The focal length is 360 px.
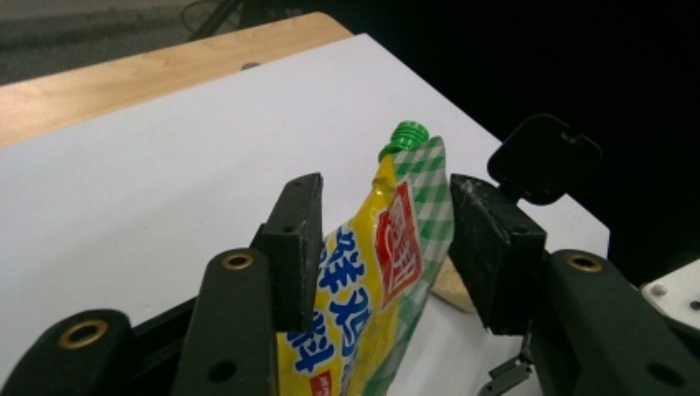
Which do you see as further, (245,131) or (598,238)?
(598,238)

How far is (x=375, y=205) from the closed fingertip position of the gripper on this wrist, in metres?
0.03

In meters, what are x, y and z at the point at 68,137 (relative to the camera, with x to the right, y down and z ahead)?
(-0.226, -0.049, 0.285)

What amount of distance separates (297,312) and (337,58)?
1.636 feet

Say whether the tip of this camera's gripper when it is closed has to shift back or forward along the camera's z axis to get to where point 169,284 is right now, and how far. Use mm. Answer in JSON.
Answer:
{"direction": "forward", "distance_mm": 139}

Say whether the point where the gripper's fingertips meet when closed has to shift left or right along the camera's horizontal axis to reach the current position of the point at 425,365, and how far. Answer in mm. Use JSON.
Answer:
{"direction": "right", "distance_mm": 52}

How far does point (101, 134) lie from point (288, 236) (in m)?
0.30

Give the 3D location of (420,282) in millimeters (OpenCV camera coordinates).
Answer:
(20, 25, 104)

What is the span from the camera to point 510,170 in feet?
1.06

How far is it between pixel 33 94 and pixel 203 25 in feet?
4.39

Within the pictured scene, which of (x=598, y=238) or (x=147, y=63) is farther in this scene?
(x=598, y=238)

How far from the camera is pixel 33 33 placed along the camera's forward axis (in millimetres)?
1175

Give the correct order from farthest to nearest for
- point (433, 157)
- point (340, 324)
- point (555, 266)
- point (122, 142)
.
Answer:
point (122, 142)
point (340, 324)
point (433, 157)
point (555, 266)

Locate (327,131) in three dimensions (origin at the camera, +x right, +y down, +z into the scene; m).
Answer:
(-0.026, -0.078, 0.418)

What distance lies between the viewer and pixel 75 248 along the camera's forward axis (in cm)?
24.0

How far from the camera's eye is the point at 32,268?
224 millimetres

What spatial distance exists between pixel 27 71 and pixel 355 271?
1433 millimetres

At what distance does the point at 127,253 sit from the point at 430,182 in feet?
0.78

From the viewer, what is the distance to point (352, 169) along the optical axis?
0.40 meters

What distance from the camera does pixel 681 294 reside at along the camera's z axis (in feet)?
0.61

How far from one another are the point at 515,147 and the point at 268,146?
9.25 inches

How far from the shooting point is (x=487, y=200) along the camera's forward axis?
0.09 m

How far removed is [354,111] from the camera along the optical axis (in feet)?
1.52

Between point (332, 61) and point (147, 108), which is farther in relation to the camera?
point (332, 61)

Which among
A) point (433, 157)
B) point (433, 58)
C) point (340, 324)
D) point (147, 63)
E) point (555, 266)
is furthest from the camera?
point (433, 58)

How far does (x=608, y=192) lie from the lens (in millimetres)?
1001

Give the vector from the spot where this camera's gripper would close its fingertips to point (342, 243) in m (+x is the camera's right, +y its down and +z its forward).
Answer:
(-0.013, 0.017, 0.037)
